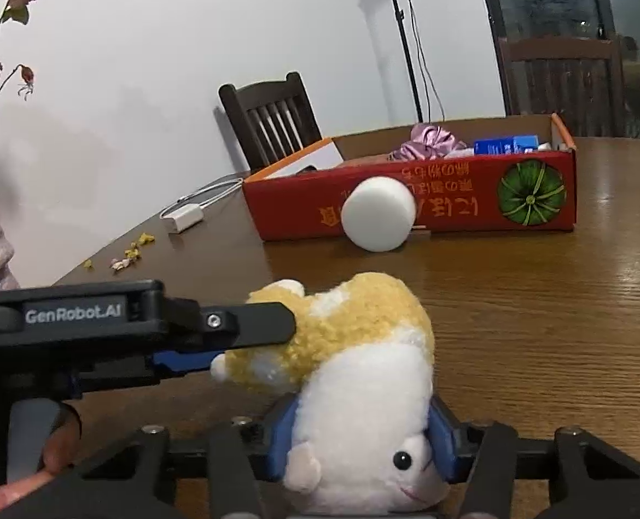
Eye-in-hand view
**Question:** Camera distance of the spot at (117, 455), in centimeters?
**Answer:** about 7.2 cm

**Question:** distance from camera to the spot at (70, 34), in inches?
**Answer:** about 24.7 in

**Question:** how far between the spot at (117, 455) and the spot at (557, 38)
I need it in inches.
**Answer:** about 54.2 in

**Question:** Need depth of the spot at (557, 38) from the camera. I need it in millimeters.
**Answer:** about 956 mm

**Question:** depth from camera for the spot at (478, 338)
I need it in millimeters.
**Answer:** about 212 mm

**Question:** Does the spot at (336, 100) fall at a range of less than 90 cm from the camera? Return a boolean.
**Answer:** false

